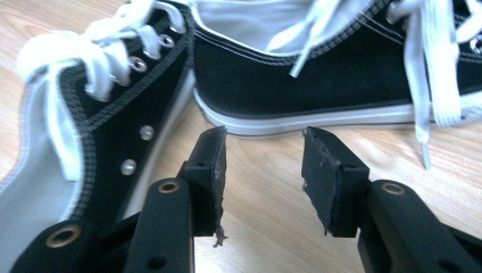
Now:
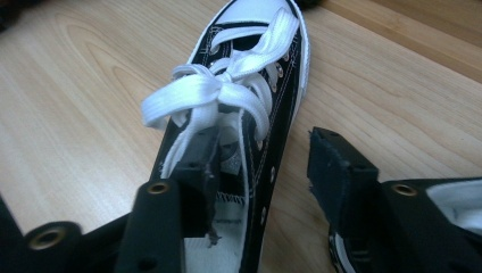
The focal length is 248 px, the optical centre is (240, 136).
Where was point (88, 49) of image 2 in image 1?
[0, 16]
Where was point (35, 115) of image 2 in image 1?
out of view
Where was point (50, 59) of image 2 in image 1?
out of view
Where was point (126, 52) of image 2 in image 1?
[37, 14]
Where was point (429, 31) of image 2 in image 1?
out of view
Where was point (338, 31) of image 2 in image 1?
out of view
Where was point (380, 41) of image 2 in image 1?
out of view
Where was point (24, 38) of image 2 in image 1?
out of view
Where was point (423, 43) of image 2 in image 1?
out of view
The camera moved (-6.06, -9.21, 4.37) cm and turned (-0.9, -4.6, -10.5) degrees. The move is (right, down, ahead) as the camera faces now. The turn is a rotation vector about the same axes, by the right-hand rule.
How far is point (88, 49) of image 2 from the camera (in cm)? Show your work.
In image 1: (0, 16)
Lens distortion: small
With the camera's turn undone = (0, 16) rotated by (0.9, 4.6, 10.5) degrees = (58, -18)
Parallax in y = -18 - 49 = -67 px
Pixels from centre = -18 - 136 = -154 px
Depth = (focal length * move down - pixels from centre * move ahead) / parallax = (248 * (-9.21) - (-154) * 4.37) / (-67) = (-2284.08 - (-672.98)) / (-67) = -1611.1 / (-67) = 24.0 cm
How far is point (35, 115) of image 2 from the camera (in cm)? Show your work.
In image 1: out of view, so can't triangulate
Depth by eye ~ 21.4 cm
